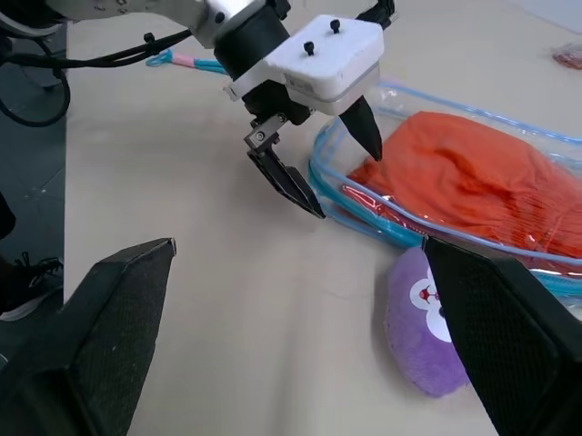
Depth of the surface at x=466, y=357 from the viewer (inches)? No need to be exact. The depth is 3 inches.
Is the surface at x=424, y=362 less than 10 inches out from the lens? Yes.
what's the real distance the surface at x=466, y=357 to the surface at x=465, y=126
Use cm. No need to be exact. I get 31 centimeters.
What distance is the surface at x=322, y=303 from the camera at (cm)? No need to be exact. It's roughly 25 centimeters from the lens.
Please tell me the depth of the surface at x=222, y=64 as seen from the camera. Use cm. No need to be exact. It's 24 centimeters away.
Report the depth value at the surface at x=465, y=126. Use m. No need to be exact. It's roughly 0.33 meters from the lens.
